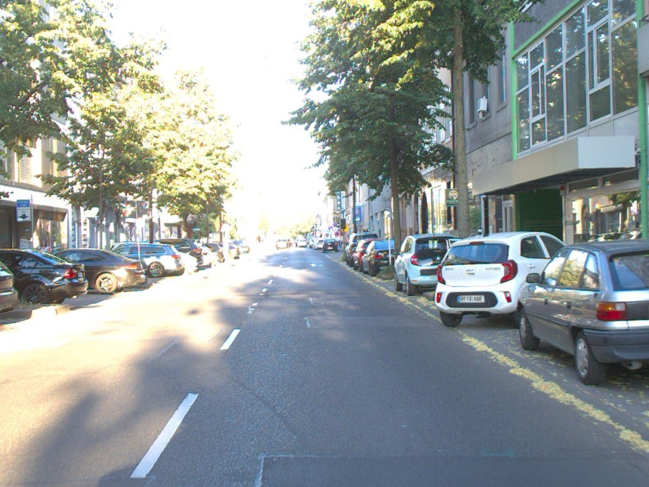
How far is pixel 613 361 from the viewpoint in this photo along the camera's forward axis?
337 inches

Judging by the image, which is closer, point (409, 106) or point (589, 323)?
point (589, 323)

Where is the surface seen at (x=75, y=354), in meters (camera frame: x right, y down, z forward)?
(-3.54, 1.50, 11.66)

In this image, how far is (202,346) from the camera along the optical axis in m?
11.9

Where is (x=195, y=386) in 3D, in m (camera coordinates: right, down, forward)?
(-1.36, 1.43, 8.62)

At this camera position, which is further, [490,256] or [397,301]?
[397,301]

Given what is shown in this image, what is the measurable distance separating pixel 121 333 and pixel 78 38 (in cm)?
628

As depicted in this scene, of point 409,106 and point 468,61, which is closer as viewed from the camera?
point 468,61

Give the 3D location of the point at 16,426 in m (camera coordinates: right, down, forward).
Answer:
(-2.66, 1.50, 7.07)

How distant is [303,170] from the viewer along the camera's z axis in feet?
98.6

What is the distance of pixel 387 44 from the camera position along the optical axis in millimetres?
16906

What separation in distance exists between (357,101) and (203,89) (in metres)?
23.6

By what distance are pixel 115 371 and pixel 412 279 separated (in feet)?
40.2

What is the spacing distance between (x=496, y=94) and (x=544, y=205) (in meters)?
4.82

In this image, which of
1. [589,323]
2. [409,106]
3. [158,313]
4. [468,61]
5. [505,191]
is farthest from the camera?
[409,106]

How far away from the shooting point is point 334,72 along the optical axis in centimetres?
3104

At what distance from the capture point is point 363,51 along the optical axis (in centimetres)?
1828

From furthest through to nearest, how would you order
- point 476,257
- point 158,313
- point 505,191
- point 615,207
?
point 505,191
point 615,207
point 158,313
point 476,257

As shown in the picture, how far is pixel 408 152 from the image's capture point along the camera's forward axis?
105 feet

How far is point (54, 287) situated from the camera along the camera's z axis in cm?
1929

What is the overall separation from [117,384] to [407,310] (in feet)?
31.7

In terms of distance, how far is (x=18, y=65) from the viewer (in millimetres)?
16759

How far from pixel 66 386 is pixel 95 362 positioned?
1.74 metres
